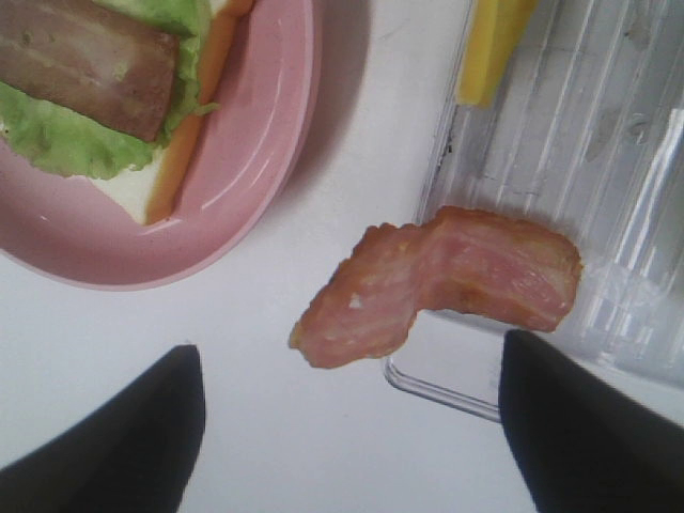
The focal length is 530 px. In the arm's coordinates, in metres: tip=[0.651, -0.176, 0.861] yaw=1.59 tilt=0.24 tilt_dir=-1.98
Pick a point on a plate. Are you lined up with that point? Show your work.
Plate: pixel (62, 229)
Where the gripper would land: (367, 314)
Offset right in the picture ≈ -0.153 m
Offset up in the picture ≈ -0.001 m
Picture right, in the arm's axes = (cos(yaw), sin(yaw)) = (cos(1.59), sin(1.59)) = (-0.019, 1.000)
Picture up, in the arm's axes = (-sin(yaw), cos(yaw)) = (-1.000, -0.019)
Move = offset right × picture right + offset up × picture up = -0.153 × (-0.019, 1.000) + (-0.001) × (-1.000, -0.019) = (0.004, -0.153) m
New position = tip + move = (0.651, -0.176) + (0.004, -0.153) = (0.655, -0.329) m
Distance to move = √(0.004² + (-0.153)²) = 0.153 m
Lined up (within 0.02 m)? 0.153 ≥ 0.02, so no
